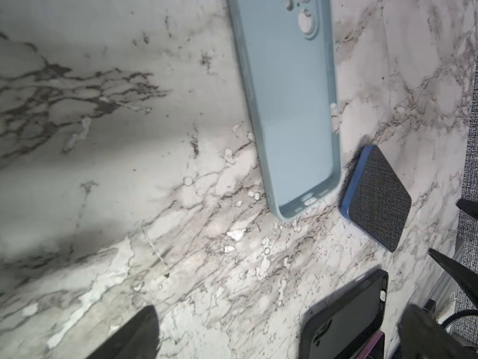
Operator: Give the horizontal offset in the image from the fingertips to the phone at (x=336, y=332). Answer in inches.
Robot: 2.5 in to the right
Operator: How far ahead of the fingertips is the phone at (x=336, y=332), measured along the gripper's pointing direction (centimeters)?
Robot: 10.1 cm
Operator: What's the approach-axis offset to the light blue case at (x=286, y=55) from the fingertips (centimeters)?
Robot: 11.8 cm
